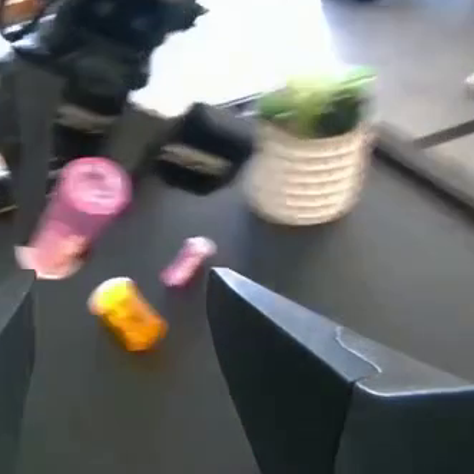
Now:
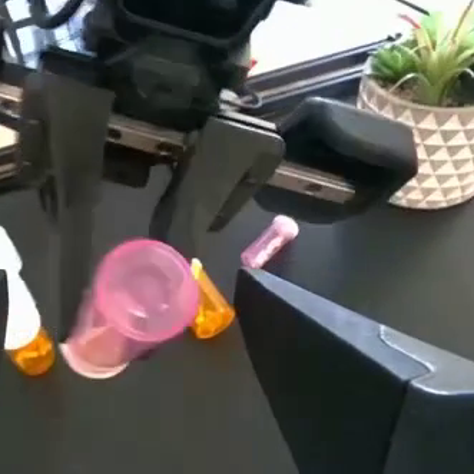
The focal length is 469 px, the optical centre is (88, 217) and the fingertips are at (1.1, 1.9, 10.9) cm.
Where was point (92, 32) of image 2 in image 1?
[51, 37]
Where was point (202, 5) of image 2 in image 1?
[127, 26]
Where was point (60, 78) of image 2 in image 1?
[28, 64]
